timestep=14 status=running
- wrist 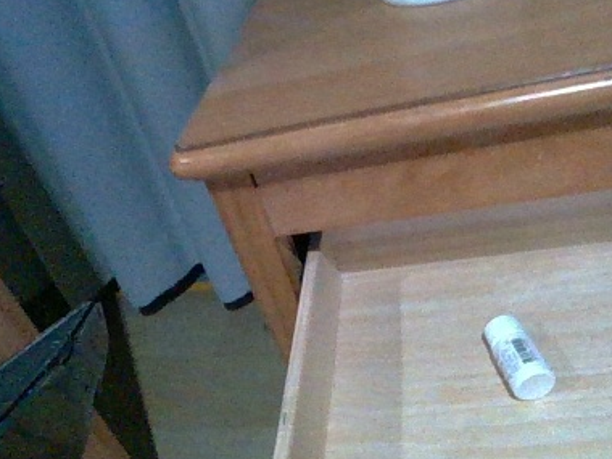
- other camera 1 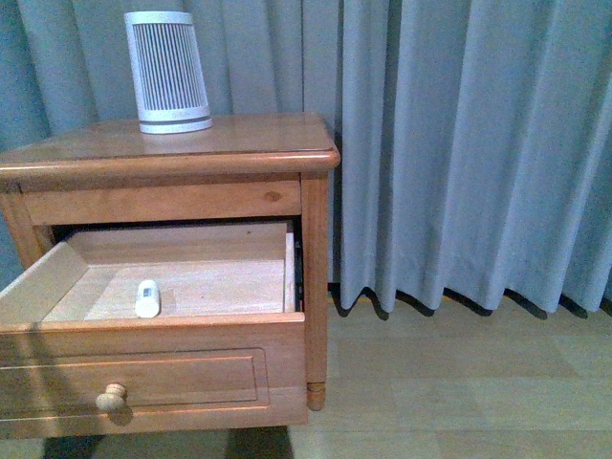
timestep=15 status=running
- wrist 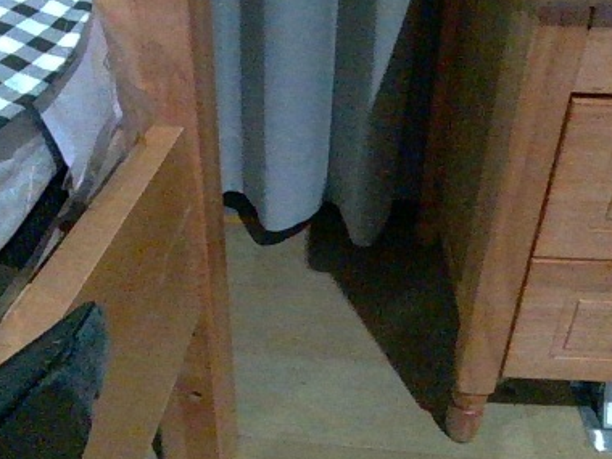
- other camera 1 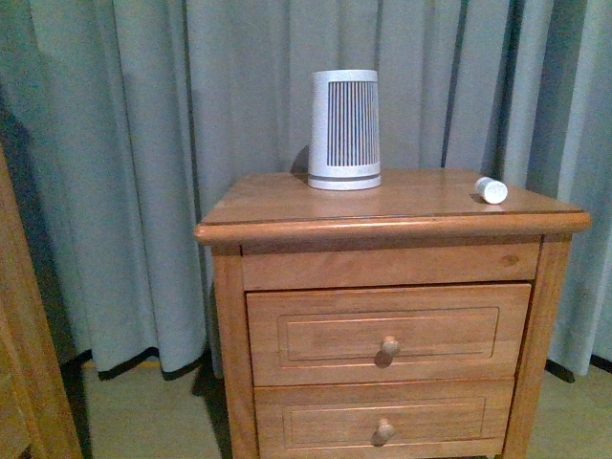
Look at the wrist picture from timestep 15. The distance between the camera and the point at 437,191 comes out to 84.9 cm.
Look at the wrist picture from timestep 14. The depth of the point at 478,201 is 44.2 cm.
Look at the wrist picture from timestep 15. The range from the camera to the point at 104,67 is 34.9 cm.
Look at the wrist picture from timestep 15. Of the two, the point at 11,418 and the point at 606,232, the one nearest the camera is the point at 11,418.
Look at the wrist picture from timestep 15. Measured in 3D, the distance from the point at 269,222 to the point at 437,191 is 26.3 cm.
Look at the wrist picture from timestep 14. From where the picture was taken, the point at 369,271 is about 58.6 cm away.
